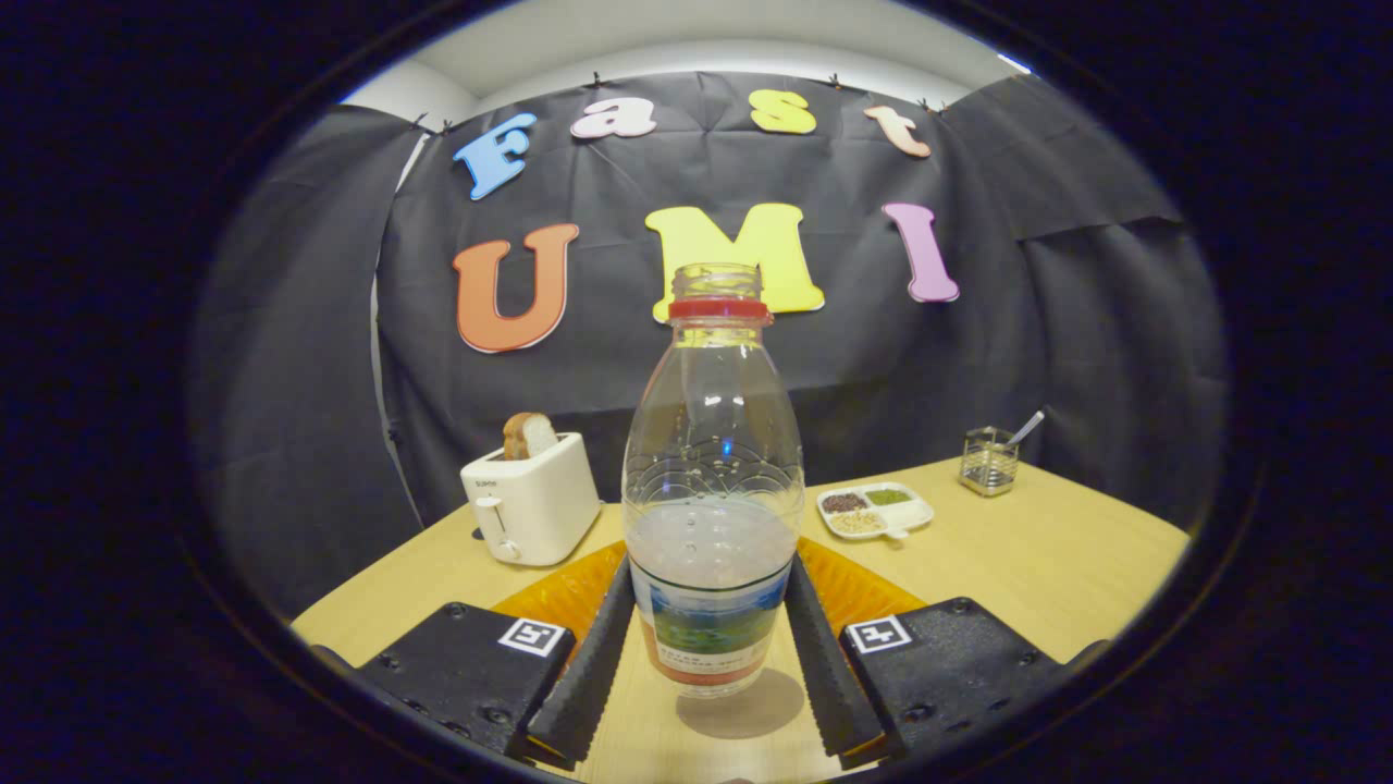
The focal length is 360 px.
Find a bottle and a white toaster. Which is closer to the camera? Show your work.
Bottle: pixel (713, 453), depth ≈ 9.6 cm
White toaster: pixel (534, 499), depth ≈ 37.4 cm
Comparison: 9.6 < 37.4
Closer to the camera: bottle
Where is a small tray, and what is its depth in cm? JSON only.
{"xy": [907, 515], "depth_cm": 42.4}
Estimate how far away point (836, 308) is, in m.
0.672
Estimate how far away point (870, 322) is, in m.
0.677
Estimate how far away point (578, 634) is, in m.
0.075
